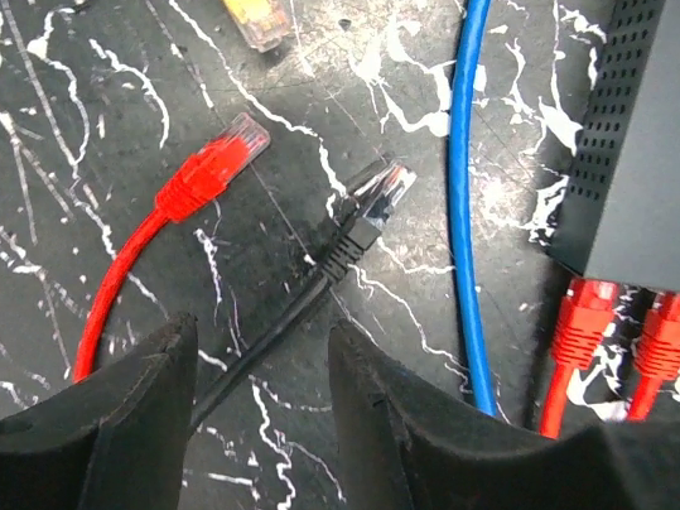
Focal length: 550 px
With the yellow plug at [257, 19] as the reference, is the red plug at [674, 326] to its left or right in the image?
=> Right
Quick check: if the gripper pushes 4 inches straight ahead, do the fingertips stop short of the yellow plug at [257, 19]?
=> No
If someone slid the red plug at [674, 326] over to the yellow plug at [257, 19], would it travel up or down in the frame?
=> Up
